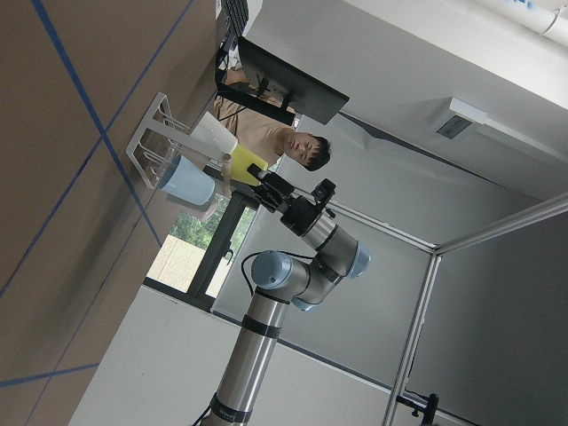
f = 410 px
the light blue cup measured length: 0.091 meters
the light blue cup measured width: 0.062 meters
